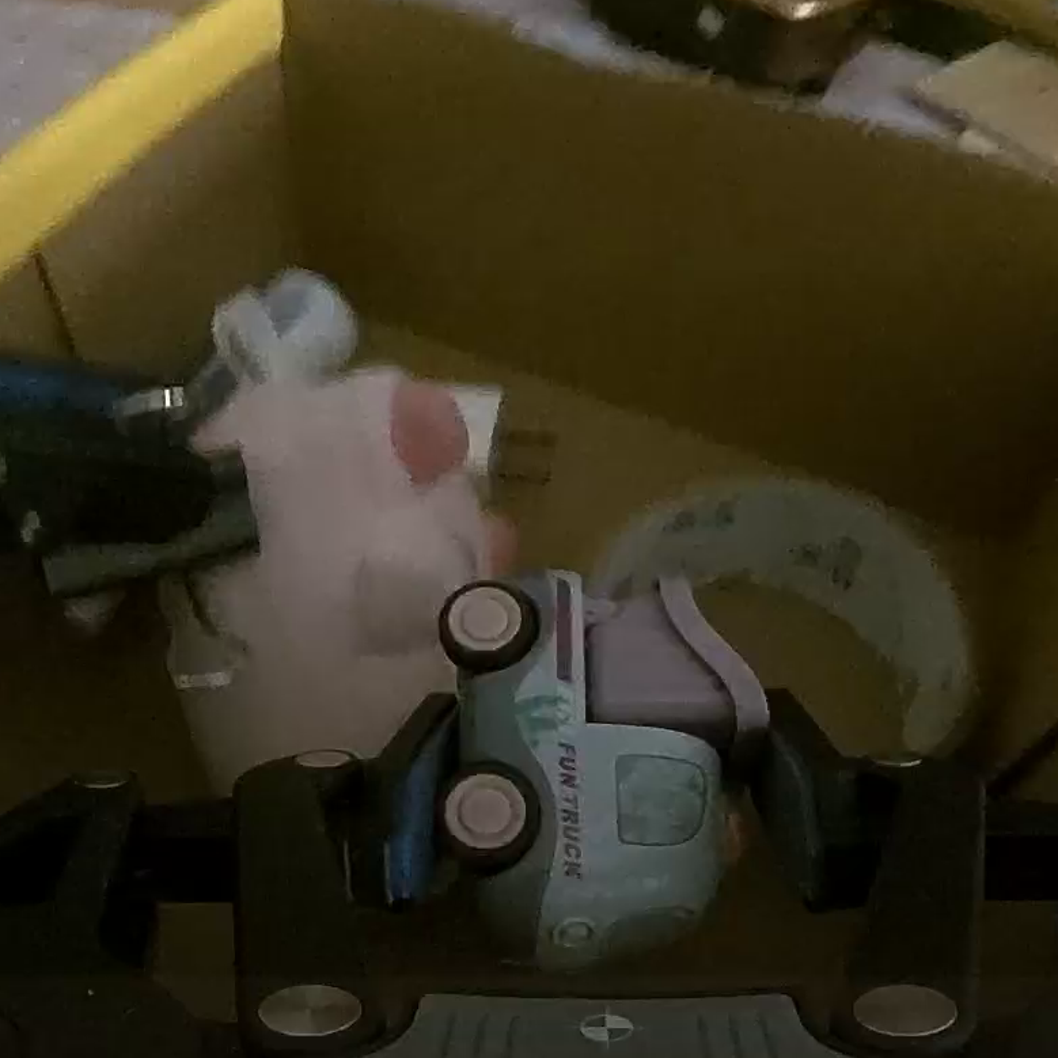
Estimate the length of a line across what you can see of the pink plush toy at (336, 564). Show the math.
True span ≈ 6.8 cm
Edge pixels: (166, 603), (506, 526)
Span in pixels = √((506 − 166)² + (603 − 526)²) = 349 px
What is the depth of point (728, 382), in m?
0.271
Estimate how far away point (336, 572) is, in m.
0.178
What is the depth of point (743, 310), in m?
0.250
